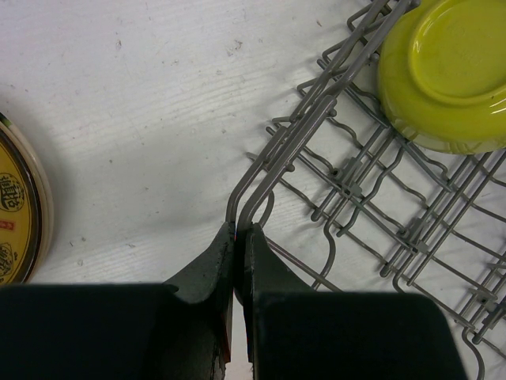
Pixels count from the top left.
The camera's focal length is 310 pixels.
the patterned plate at (16,206) lateral displacement from the fingertips (centimeters) ... left: 13
the patterned plate at (16,206) ahead of fingertips along the tool axis (centimeters) ... 3
